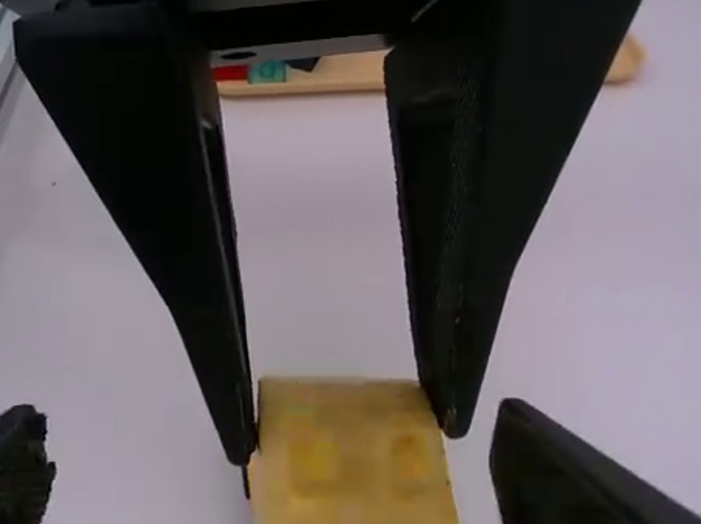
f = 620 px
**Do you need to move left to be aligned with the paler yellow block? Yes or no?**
No.

